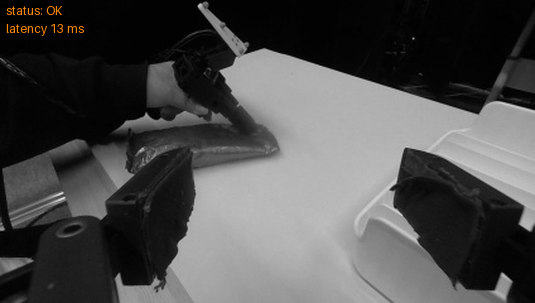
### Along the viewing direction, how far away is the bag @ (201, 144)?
The camera is 13.9 in from the bag @ (201, 144).

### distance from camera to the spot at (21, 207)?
Around 45.9 in.

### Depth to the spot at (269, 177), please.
Somewhere near 13.4 in.

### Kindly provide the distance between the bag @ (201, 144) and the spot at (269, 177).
About 3.8 in, straight-line.

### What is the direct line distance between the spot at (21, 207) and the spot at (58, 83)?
Just about 47.8 in.

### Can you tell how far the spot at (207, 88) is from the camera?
It's 13.5 in away.

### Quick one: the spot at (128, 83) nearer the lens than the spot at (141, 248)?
Nope

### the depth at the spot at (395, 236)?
Estimated at 6.7 in.

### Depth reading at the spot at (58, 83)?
Close to 12.4 in.

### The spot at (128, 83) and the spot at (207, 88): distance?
It's about 3.8 in.

